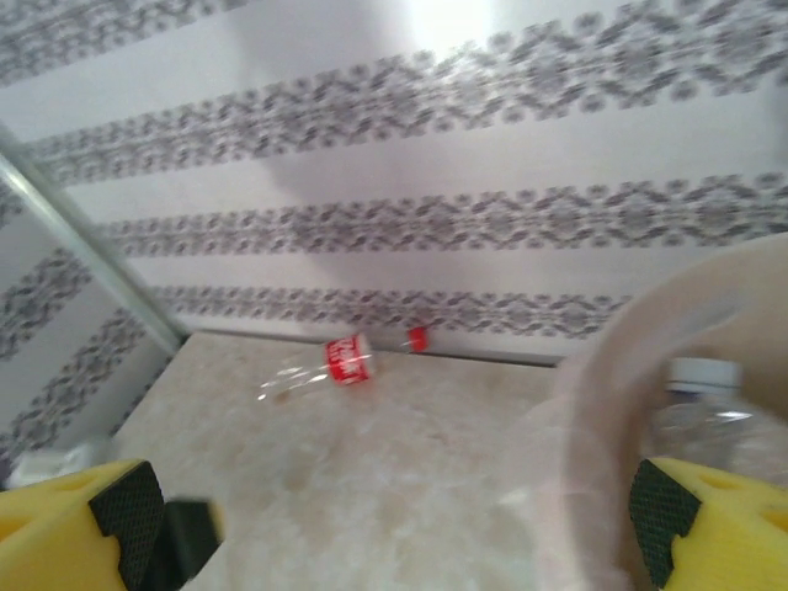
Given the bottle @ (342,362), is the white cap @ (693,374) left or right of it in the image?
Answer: right
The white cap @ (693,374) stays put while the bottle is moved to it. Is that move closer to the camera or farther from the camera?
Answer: closer
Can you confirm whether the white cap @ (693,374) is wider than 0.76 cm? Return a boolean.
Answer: true
